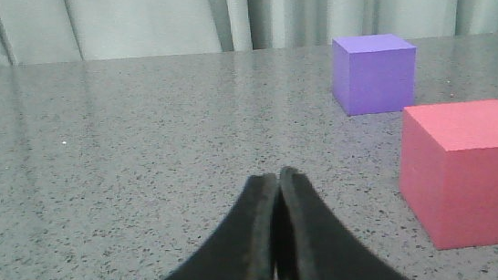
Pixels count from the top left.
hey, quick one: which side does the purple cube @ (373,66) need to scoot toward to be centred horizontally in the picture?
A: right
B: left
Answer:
B
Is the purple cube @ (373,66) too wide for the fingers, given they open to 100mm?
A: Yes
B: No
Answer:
B
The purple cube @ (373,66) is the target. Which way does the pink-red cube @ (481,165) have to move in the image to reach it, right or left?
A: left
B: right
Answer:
A
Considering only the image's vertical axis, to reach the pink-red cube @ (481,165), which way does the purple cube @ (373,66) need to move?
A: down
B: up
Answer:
A
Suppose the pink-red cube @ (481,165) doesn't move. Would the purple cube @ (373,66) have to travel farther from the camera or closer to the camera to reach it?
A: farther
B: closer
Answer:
B
